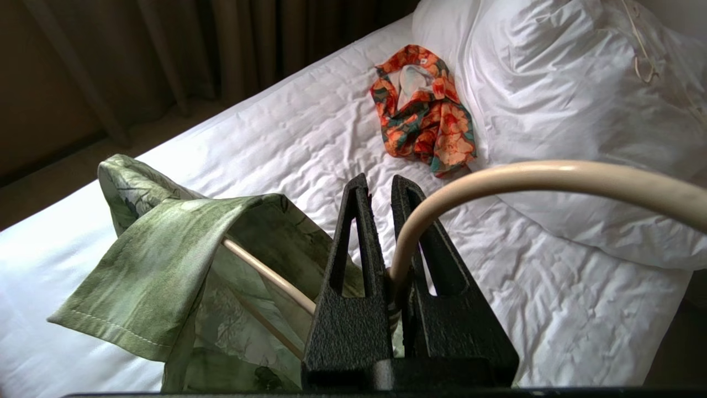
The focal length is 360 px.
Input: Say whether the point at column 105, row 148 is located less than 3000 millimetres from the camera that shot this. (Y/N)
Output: Y
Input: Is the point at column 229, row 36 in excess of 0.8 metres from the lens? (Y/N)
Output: Y
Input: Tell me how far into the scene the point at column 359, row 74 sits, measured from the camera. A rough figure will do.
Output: 111 centimetres
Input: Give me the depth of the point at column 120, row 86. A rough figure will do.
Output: 163 centimetres
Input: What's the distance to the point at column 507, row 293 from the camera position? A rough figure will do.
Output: 81 centimetres
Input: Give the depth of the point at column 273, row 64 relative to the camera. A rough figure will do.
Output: 180 centimetres
